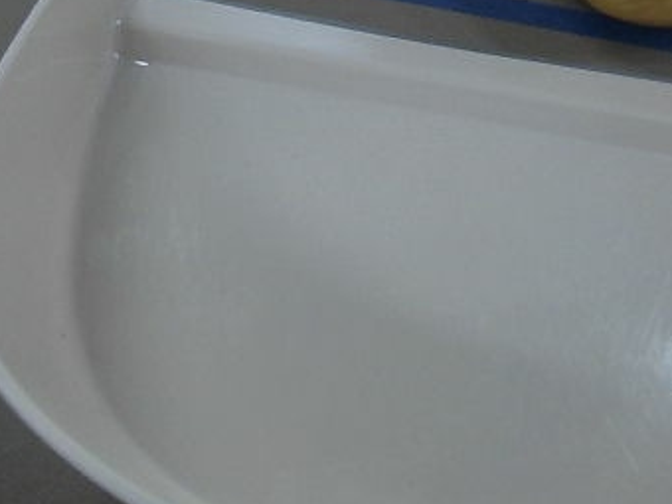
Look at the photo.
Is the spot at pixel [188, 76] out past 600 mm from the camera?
no
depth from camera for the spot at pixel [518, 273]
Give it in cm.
23.5 cm
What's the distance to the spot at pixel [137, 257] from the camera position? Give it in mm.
235 mm
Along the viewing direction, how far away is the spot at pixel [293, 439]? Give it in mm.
213 mm
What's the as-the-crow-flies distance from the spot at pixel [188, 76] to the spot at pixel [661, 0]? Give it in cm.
13.6 cm
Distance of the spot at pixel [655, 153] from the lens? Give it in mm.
252 mm
